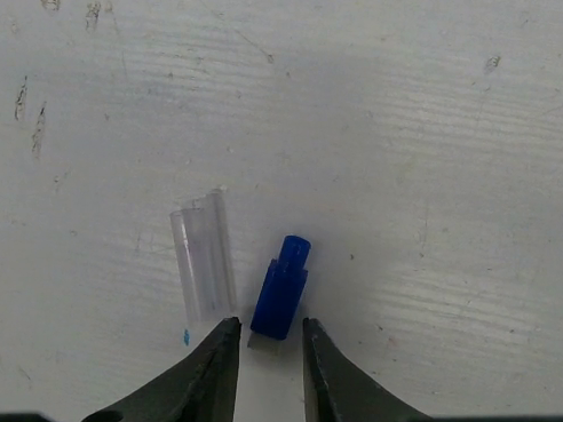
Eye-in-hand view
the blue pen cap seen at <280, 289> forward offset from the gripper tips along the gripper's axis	0.008 metres
